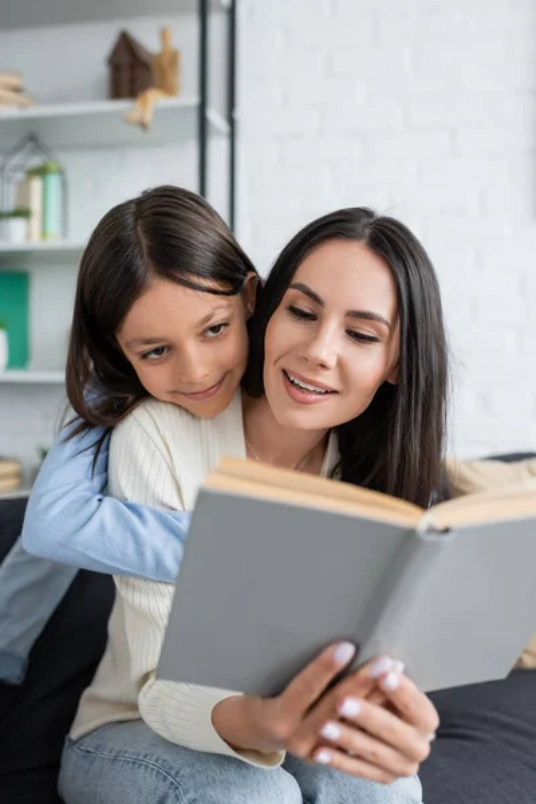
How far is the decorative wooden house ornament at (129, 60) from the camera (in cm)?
254.3
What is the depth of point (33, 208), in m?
2.62
